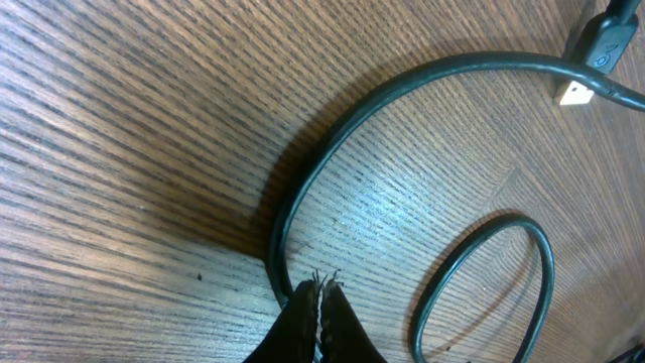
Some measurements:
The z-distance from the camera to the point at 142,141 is 7.0 cm.
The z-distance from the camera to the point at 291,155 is 8.8 cm.
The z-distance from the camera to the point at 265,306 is 10.5 cm.
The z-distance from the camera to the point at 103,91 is 6.4 cm.
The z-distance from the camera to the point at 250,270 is 9.7 cm.
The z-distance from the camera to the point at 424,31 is 9.2 cm.
